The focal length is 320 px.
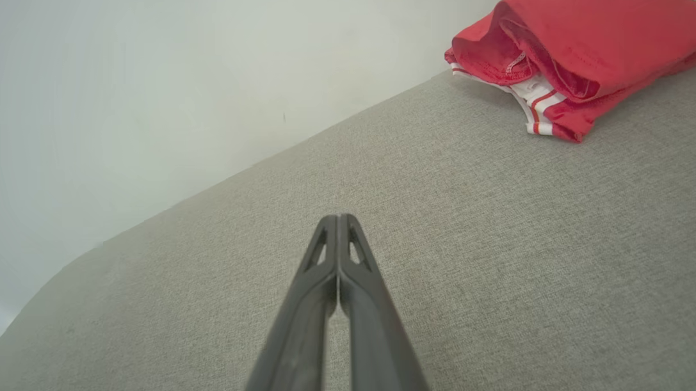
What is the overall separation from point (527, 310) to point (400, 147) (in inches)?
7.72

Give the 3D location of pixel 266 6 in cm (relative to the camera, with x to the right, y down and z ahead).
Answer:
(-13.9, -32.4, 55.5)

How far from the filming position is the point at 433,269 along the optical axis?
196 mm

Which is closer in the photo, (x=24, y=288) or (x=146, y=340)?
(x=146, y=340)

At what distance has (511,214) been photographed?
0.200 metres

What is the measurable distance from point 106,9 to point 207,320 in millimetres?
598

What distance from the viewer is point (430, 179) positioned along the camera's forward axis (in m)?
0.257

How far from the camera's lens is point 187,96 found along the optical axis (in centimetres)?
62.7

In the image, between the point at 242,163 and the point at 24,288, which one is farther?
the point at 24,288

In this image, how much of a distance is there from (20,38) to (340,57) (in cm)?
58.5

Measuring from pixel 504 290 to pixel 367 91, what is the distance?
535 millimetres

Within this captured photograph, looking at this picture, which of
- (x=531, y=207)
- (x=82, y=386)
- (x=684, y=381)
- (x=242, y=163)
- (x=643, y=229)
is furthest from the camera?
(x=242, y=163)

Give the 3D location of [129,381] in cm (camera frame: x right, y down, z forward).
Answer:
(-17.7, 14.9, 23.9)

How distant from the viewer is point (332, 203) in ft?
0.955

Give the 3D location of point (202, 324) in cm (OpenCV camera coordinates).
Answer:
(-11.8, 10.5, 24.8)

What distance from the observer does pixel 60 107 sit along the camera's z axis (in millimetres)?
624

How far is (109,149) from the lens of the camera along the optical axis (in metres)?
0.673

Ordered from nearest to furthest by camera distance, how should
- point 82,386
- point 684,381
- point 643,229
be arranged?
point 684,381
point 643,229
point 82,386

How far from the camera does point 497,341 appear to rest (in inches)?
6.03

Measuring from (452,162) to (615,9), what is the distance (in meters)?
0.160

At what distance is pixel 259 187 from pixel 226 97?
0.323 meters

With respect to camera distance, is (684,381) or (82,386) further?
(82,386)

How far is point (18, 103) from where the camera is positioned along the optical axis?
0.614 metres
